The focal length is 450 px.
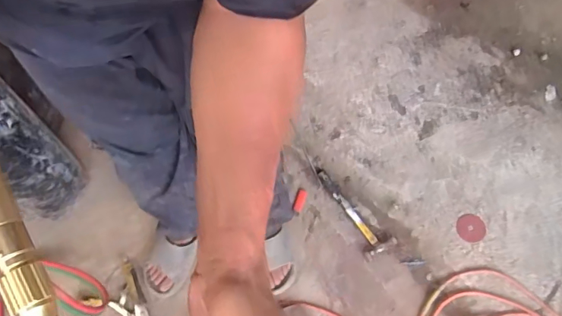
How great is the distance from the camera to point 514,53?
1.346 metres

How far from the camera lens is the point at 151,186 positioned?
1066mm

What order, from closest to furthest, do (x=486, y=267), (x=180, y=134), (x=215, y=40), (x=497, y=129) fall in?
(x=215, y=40)
(x=180, y=134)
(x=486, y=267)
(x=497, y=129)

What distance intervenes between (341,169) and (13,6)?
3.320ft

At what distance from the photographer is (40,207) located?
3.936ft

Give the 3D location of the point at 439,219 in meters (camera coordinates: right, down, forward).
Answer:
(0.431, 0.168, 1.221)

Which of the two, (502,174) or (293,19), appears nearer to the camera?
(293,19)

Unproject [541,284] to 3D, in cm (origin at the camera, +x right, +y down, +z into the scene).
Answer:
(65.0, 31.5, 111.8)

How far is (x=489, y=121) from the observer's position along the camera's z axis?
1.284 m

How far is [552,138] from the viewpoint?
126.4cm

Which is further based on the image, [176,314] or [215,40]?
[176,314]

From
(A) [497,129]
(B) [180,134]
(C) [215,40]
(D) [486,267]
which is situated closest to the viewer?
(C) [215,40]

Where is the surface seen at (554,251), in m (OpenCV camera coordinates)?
(0.698, 0.237, 1.143)

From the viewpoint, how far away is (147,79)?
0.729 meters

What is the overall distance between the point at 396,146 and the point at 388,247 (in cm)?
30.0

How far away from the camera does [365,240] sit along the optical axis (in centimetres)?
121.6

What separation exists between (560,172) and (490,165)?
16.9 cm

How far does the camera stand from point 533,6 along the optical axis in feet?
4.448

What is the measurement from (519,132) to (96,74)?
112.3 centimetres

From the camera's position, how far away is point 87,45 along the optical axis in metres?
0.483

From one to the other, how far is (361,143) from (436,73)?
1.044 feet

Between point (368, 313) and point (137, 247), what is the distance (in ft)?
2.139

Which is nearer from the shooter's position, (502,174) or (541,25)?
(502,174)
